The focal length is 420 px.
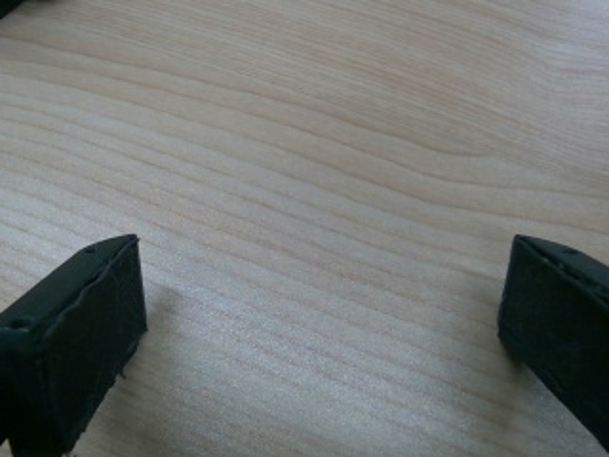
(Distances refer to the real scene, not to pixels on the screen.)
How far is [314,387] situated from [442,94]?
0.100m

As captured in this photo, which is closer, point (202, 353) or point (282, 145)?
point (202, 353)

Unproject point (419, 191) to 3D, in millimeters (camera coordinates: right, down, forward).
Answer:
(32, -10, 118)

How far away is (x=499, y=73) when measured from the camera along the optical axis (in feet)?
0.464

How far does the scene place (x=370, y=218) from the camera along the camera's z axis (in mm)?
114

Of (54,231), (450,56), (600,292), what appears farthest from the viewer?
(450,56)

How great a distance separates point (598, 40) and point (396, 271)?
0.396 ft

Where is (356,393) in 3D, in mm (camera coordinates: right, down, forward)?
(12, 37, 93)

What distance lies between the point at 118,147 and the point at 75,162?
0.013 meters

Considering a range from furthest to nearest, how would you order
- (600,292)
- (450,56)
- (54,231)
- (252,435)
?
1. (450,56)
2. (54,231)
3. (252,435)
4. (600,292)

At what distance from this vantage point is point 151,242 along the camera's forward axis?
0.108 meters

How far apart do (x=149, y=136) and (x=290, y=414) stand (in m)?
0.089

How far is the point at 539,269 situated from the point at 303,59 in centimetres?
10.2

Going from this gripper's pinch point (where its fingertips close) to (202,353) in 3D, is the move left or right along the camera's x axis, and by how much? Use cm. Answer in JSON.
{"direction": "left", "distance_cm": 2.8}

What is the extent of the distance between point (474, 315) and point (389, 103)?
2.75 inches

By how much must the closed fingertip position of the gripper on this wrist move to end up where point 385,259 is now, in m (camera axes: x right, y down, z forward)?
(0.017, 0.002, -0.005)

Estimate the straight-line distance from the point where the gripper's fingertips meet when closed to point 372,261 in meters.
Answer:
0.014

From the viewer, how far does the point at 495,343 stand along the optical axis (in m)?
0.099

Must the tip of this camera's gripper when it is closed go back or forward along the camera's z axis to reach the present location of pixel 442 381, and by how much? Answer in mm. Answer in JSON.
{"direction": "back", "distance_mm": 18}

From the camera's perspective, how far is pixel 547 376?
7.5 cm

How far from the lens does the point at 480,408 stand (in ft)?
0.304

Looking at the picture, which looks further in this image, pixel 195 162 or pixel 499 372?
pixel 195 162

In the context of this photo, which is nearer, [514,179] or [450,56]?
[514,179]

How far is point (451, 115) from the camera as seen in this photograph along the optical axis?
0.132 meters

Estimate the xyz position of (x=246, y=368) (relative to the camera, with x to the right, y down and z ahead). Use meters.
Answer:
(-0.013, 0.032, 0.094)

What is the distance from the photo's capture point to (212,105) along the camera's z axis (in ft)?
0.429

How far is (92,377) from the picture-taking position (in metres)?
0.066
